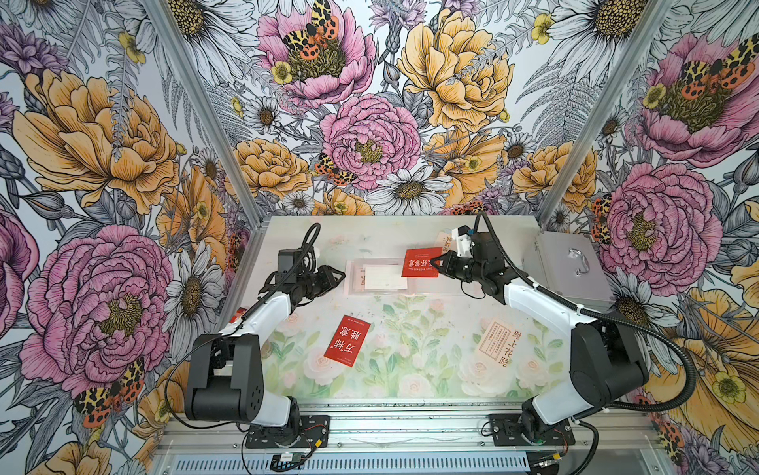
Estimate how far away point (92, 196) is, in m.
0.574
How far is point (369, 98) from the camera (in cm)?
90.8
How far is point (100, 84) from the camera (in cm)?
59.1
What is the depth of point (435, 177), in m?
1.121
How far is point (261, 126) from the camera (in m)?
0.970
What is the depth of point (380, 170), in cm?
110.0
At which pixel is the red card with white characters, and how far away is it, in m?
(345, 345), 0.900 m
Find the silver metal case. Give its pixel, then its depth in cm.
(574, 265), 91.4 cm
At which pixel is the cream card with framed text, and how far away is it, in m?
(499, 341), 0.908 m
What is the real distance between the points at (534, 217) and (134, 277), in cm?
134.1
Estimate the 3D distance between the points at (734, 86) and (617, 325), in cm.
54.7
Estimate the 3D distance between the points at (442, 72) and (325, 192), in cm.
59.2
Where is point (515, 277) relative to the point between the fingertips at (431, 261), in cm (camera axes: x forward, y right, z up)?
-24.3, 14.6, -2.1
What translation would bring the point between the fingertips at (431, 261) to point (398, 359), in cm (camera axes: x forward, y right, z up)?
-1.1, -9.9, -28.4
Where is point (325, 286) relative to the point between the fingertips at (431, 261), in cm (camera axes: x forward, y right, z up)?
-8.1, -29.7, -6.2
